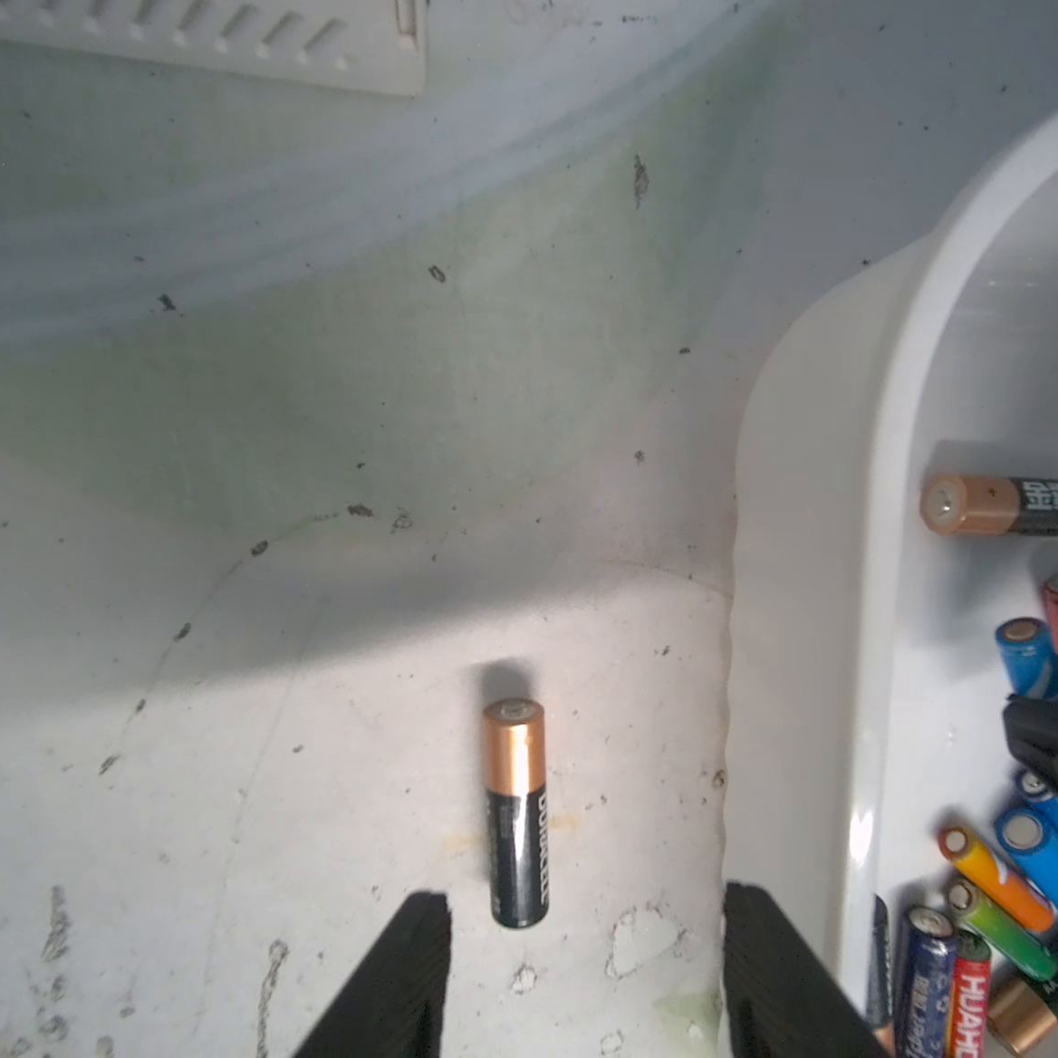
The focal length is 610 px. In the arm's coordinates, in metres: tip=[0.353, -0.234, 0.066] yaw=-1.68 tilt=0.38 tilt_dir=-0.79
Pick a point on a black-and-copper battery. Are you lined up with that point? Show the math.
Black-and-copper battery: at (516, 799)
Where the gripper would land: (540, 761)
Gap right in the image ≈ -0.006 m
Gap up in the image ≈ -0.009 m
Image right, in the arm's axes = (cos(yaw), sin(yaw)) = (cos(-1.68), sin(-1.68)) = (-0.109, -0.994)
Image up, in the arm's axes = (-sin(yaw), cos(yaw)) = (0.994, -0.109)
Move = gap right × image right + gap up × image up = -0.006 × (-0.109, -0.994) + (-0.009) × (0.994, -0.109) = (-0.008, 0.007) m
Goal = tip + move = (0.353, -0.234) + (-0.008, 0.007) = (0.345, -0.227) m
Distance to move = √((-0.008)² + 0.007²) = 0.011 m
Lined up (within 0.02 m)? 0.011 < 0.02, so yes
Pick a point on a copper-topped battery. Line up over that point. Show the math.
Copper-topped battery: at (516, 716)
Where the gripper would land: (540, 761)
Gap right in the image ≈ -0.005 m
Gap up in the image ≈ 0.009 m
Image right, in the arm's axes = (cos(yaw), sin(yaw)) = (cos(-1.68), sin(-1.68)) = (-0.109, -0.994)
Image up, in the arm's axes = (-sin(yaw), cos(yaw)) = (0.994, -0.109)
Move = gap right × image right + gap up × image up = -0.005 × (-0.109, -0.994) + 0.009 × (0.994, -0.109) = (0.009, 0.004) m
Goal = tip + move = (0.353, -0.234) + (0.009, 0.004) = (0.362, -0.230) m
Distance to move = √(0.009² + 0.004²) = 0.010 m
Lined up before the move (within 0.02 m)? 0.010 < 0.02, so yes
